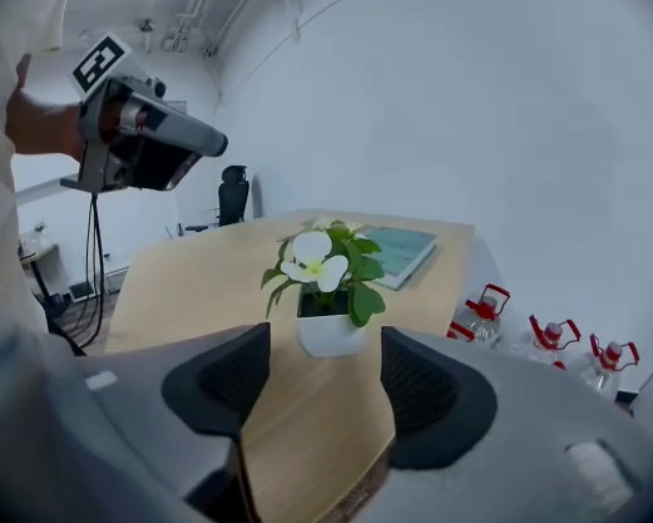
pixel 271,206 distance from viewpoint: 162.8 cm
deeper of pixel 369,207 and pixel 444,301: pixel 369,207
pixel 302,70 camera depth: 88.1 cm
pixel 414,246 depth: 39.3 cm
pixel 382,408 compared to pixel 229,159, nearer: pixel 382,408
